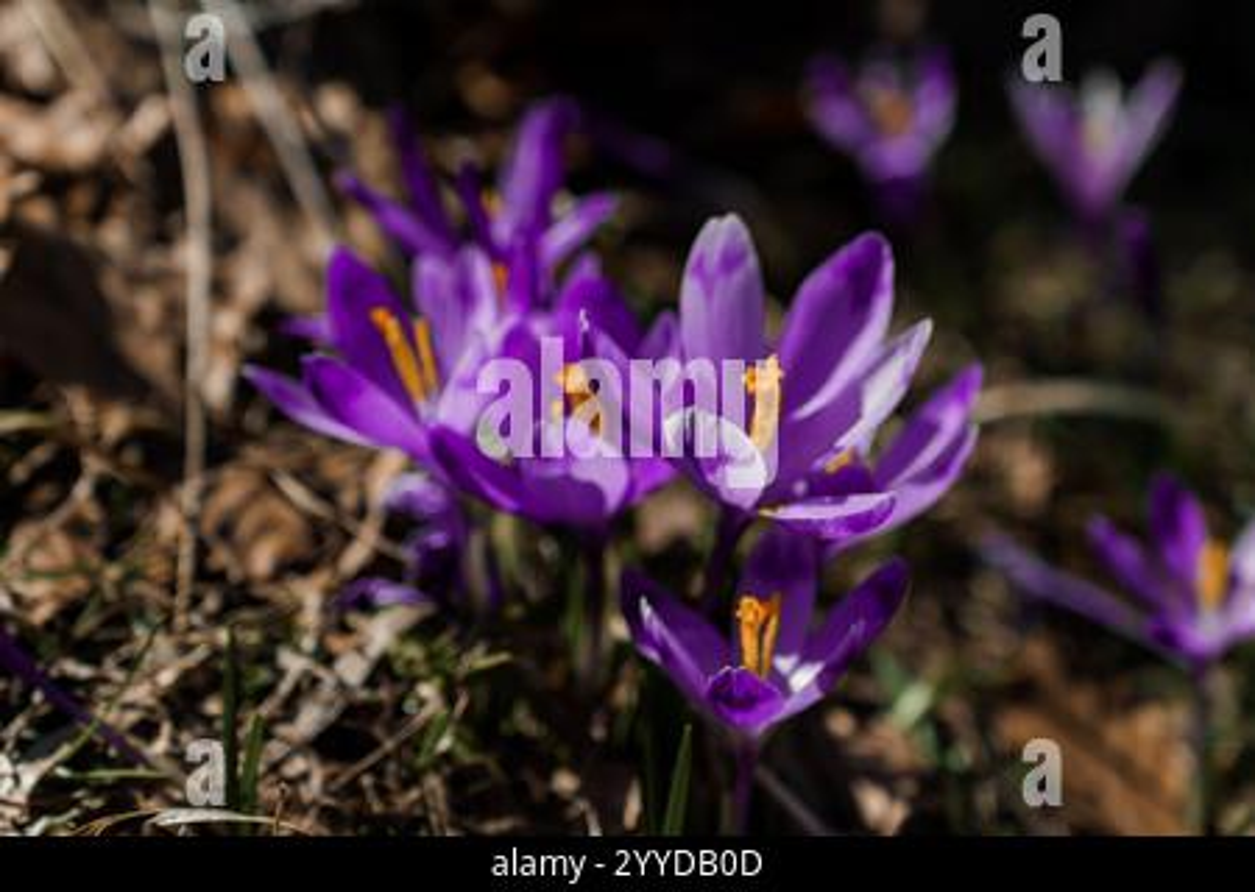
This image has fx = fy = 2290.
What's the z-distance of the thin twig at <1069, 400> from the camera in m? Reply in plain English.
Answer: I'd say 0.572 meters.
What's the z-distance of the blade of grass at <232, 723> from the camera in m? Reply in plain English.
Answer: I'd say 0.376 meters.
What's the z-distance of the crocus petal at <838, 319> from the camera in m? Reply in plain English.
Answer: I'd say 0.386 meters.
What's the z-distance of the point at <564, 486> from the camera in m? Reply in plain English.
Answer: I'd say 0.367 meters.
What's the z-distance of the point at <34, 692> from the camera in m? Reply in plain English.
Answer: I'd say 0.401 meters.
